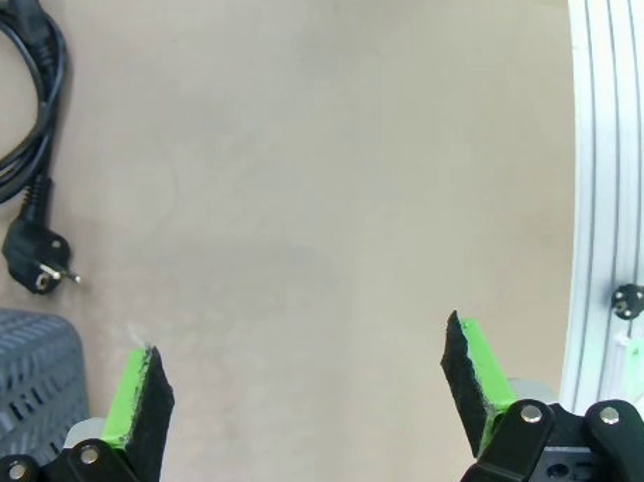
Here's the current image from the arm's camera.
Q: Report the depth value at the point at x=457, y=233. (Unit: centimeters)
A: Around 30 centimeters.
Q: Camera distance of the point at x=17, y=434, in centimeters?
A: The point at x=17, y=434 sits about 19 centimeters away.
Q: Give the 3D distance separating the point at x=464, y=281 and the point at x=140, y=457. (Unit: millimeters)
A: 238 millimeters or so.
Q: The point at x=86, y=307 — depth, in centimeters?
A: I'd estimate 29 centimeters.
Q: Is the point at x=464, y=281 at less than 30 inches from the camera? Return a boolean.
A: true
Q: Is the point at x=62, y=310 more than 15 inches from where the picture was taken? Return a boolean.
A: false
